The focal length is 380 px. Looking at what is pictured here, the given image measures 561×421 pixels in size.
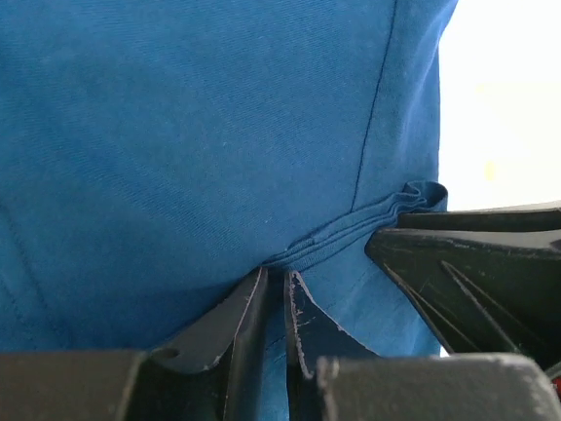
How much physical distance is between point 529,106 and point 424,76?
0.461 ft

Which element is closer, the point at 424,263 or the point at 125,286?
the point at 125,286

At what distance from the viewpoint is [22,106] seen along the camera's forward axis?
9.4 cm

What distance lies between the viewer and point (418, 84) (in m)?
0.17

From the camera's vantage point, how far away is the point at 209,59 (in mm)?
118

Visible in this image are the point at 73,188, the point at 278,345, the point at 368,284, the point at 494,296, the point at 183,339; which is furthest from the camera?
the point at 368,284

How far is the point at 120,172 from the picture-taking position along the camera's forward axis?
0.11 meters

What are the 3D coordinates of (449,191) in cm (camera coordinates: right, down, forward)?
(10.0, -1.1, 22.1)

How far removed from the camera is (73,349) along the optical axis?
4.36 inches

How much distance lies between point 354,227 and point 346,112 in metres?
0.05

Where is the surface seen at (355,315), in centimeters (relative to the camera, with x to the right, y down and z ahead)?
(3.7, 5.1, 18.1)

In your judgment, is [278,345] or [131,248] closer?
[131,248]

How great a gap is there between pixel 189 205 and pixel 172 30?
0.168 feet

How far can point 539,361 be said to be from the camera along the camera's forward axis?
0.12 metres

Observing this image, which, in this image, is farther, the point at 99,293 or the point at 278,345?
the point at 278,345

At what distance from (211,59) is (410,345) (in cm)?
18.7

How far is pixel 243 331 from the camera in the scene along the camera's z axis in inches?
3.51

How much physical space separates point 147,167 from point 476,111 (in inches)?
7.70

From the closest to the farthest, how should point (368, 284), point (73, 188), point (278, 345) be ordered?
point (73, 188), point (278, 345), point (368, 284)

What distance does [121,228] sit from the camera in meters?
0.11

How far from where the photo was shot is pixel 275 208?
5.58 inches

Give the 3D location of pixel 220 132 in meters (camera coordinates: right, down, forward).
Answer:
(-0.019, -0.025, 0.124)

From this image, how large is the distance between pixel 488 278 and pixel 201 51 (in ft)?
0.41
